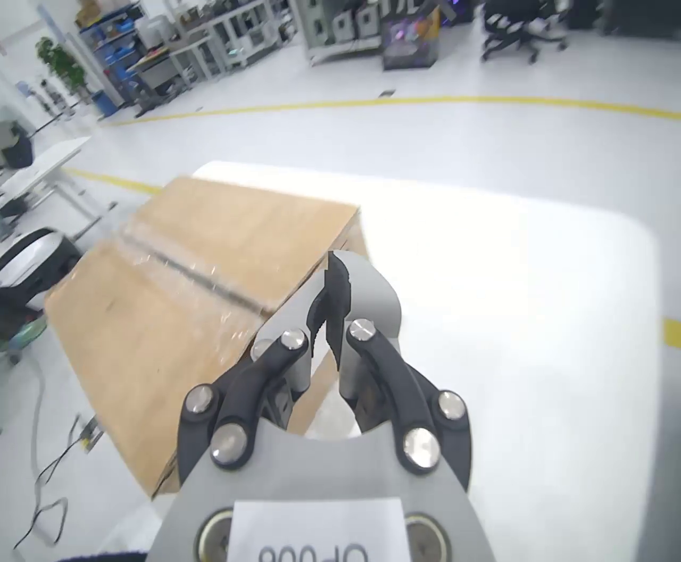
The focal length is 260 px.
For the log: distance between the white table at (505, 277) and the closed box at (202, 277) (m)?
0.34m
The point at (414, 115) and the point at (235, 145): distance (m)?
1.58m
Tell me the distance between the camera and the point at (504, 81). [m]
1.73m
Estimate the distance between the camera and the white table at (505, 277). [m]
0.31m
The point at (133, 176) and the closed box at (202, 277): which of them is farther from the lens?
the point at (133, 176)
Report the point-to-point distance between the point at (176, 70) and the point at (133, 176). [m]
3.09m
